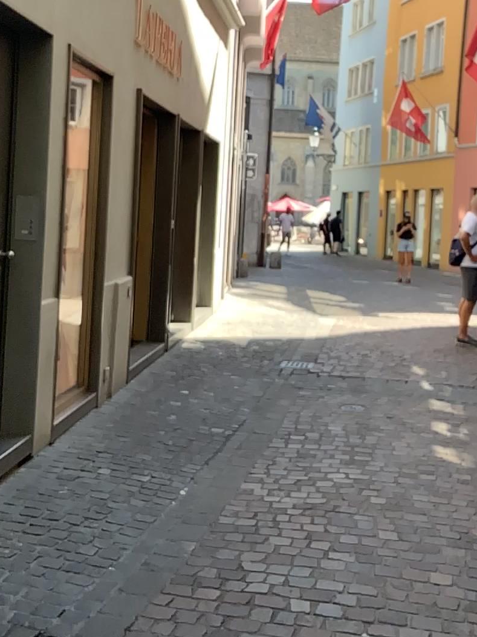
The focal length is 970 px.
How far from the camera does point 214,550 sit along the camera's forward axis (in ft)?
13.8

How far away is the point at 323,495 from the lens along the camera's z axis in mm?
5050

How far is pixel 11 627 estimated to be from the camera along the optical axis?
11.1 feet

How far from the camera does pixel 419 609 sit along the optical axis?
3.70 m

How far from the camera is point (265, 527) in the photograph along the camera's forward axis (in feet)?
14.8

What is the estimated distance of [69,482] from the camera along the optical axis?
503cm
